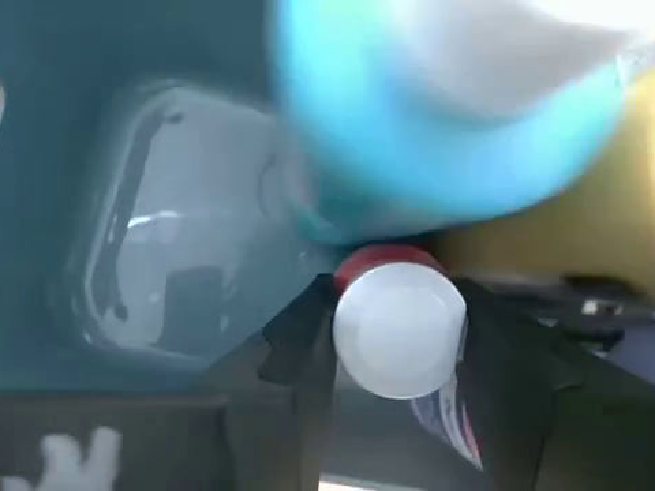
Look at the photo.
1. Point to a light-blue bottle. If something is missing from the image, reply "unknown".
column 459, row 124
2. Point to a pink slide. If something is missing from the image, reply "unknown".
unknown
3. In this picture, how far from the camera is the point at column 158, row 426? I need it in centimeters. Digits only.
3.5
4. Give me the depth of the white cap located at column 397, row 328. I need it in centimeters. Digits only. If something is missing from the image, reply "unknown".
8.5
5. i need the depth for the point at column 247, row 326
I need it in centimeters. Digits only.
18.7
